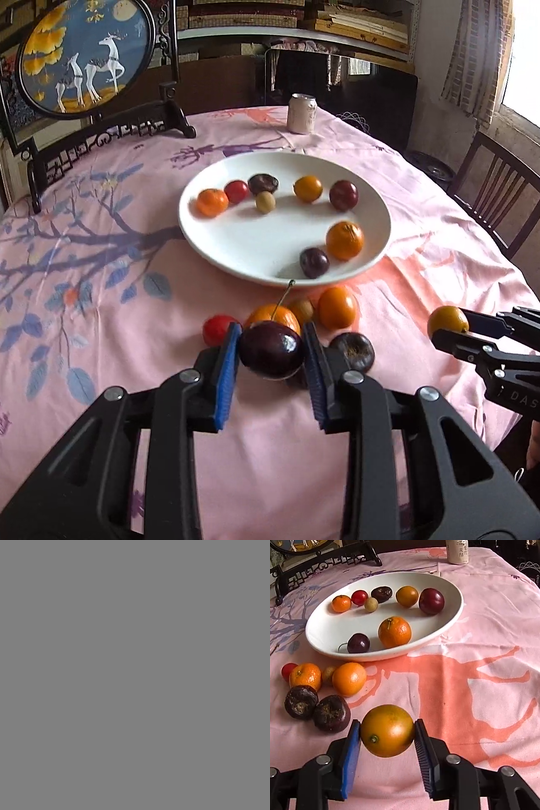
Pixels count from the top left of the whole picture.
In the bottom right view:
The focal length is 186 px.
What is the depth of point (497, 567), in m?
0.374
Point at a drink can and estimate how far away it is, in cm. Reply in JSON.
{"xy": [456, 548], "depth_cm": 39.5}
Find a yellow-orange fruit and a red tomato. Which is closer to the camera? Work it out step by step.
Yellow-orange fruit: pixel (386, 731), depth ≈ 10.5 cm
Red tomato: pixel (288, 669), depth ≈ 23.4 cm
Compare the depths: 10.5 < 23.4
Closer: yellow-orange fruit
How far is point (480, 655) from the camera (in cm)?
20.6
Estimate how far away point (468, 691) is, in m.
0.180
